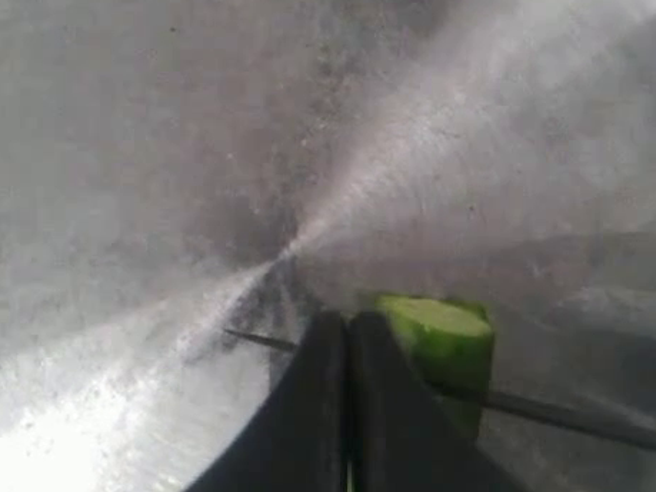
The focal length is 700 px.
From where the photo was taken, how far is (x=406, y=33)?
0.175m

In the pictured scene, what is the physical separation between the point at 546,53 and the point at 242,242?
0.091 meters

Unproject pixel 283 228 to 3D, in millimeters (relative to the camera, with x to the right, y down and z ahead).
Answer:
(-11, -4, 171)

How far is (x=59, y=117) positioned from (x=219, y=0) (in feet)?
0.158

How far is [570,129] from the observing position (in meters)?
0.177

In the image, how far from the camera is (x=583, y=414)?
173mm

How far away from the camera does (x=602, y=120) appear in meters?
0.177

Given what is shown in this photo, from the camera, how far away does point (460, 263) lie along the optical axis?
0.570 feet

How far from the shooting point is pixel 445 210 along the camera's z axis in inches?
6.86

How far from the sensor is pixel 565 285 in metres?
0.175

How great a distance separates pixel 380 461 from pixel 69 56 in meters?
0.133

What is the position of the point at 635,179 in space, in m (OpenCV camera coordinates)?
(0.078, -0.017, 0.177)

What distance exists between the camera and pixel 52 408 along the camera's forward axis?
166 mm

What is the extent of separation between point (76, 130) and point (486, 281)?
106 mm

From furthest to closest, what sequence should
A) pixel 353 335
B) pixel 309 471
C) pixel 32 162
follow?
pixel 32 162
pixel 353 335
pixel 309 471

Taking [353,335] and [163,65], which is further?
[163,65]

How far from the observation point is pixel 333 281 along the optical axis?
0.562ft

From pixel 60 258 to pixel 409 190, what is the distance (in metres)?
0.084

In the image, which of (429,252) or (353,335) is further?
(429,252)

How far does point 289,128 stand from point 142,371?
6.7 cm

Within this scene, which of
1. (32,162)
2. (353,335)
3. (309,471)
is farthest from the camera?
(32,162)

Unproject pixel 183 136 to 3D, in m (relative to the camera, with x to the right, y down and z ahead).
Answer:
(-0.035, -0.027, 0.170)

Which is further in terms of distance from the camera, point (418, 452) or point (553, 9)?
point (553, 9)
